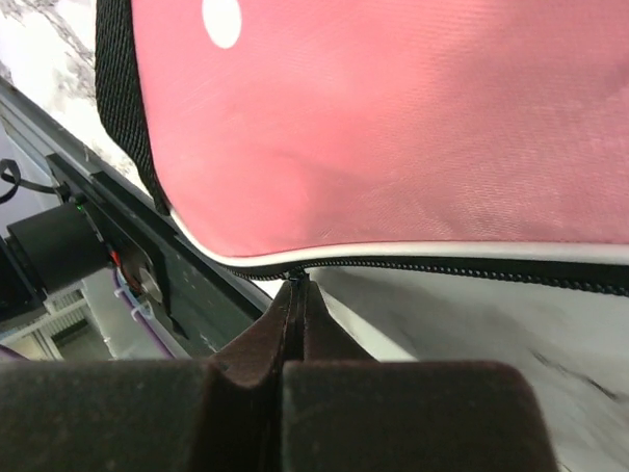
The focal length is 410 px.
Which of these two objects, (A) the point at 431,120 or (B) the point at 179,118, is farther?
(B) the point at 179,118

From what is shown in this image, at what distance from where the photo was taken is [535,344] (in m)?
0.098

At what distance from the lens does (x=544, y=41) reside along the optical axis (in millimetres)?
64

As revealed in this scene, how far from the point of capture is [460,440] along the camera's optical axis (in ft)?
0.098

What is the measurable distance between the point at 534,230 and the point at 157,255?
25.6cm

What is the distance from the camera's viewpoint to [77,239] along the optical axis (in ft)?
1.057

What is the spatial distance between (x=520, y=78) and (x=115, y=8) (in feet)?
0.500

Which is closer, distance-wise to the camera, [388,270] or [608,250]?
[608,250]

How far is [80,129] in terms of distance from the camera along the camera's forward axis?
0.289m

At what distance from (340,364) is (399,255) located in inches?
3.06

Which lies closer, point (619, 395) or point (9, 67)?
point (619, 395)

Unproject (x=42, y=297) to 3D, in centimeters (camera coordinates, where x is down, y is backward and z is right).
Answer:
(4.7, -30.7, -20.6)

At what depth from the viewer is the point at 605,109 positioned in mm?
63

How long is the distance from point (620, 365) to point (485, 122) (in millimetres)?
60

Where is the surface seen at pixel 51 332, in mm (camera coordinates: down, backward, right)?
(598, -2524, -1635)

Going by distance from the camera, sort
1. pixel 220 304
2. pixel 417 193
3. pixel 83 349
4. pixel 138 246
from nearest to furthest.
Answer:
pixel 417 193 → pixel 220 304 → pixel 138 246 → pixel 83 349

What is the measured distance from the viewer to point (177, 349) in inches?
14.93

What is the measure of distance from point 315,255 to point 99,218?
0.262 metres

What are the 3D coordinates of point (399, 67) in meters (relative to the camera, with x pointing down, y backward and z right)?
(-0.034, -0.083, 0.017)

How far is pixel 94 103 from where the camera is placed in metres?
0.245

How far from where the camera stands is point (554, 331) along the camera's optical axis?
0.304 feet

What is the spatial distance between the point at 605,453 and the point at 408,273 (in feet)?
0.212

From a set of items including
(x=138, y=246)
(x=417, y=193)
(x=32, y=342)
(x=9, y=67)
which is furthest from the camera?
(x=32, y=342)
